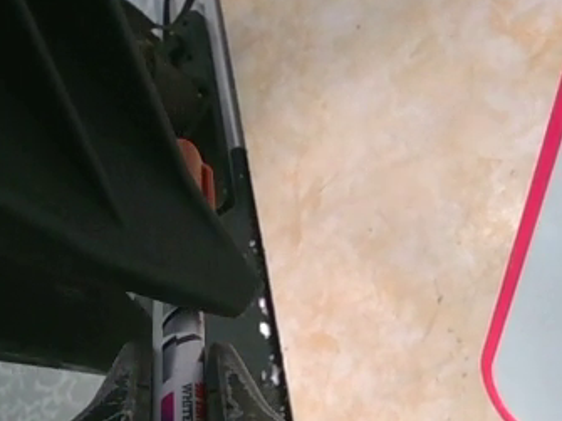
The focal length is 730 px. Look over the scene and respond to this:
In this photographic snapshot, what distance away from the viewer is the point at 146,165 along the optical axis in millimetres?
145

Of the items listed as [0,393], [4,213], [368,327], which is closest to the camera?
[4,213]

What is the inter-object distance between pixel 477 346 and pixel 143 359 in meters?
0.293

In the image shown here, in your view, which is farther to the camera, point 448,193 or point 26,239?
point 448,193

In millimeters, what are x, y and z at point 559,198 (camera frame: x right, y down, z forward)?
(96, -4, 265)

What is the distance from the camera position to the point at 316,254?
1.535 ft

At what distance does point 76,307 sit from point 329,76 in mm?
385

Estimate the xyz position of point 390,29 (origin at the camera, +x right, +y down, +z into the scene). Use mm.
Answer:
(70, -119, 497)

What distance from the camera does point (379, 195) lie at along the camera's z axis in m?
0.454

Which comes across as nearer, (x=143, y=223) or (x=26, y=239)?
(x=26, y=239)

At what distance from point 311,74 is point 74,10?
39.6 centimetres

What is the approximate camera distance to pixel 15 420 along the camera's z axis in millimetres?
582

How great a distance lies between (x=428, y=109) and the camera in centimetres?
45.5

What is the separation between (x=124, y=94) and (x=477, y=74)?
1.100 ft

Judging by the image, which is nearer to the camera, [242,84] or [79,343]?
[79,343]

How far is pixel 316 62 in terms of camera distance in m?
0.528

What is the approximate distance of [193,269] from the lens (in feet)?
0.455

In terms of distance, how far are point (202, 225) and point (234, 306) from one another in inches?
0.70

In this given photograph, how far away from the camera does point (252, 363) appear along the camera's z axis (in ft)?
1.530

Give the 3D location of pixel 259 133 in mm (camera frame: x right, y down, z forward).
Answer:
(-18, -56, 538)

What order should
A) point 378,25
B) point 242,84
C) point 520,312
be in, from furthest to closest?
point 242,84 → point 378,25 → point 520,312

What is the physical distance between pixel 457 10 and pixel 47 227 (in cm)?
40.4

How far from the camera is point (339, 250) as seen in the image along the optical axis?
45.8cm
